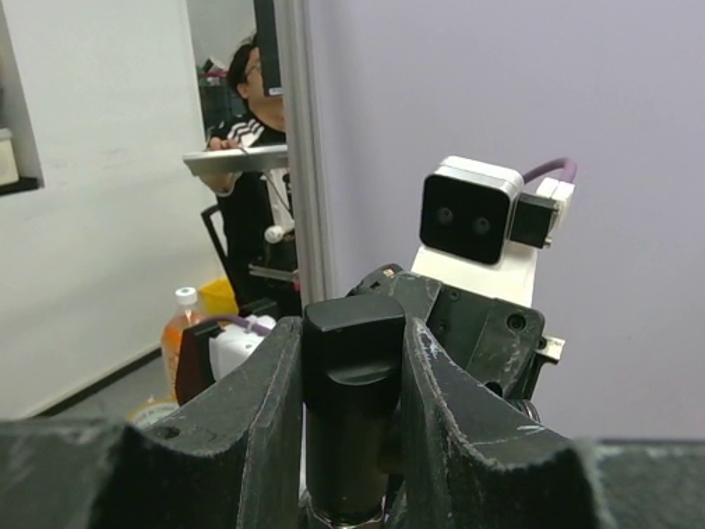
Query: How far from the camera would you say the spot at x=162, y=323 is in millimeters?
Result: 2726
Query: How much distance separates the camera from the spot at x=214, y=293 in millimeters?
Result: 2843
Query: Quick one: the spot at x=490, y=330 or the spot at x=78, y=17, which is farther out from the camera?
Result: spot at x=78, y=17
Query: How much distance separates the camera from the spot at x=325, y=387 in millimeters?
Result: 129
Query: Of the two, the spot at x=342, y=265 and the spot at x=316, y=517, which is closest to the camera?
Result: spot at x=316, y=517
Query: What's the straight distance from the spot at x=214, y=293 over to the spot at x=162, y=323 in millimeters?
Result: 291
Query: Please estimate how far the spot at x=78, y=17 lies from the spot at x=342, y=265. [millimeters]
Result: 2073
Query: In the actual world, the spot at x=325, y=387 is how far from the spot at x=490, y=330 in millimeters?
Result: 114
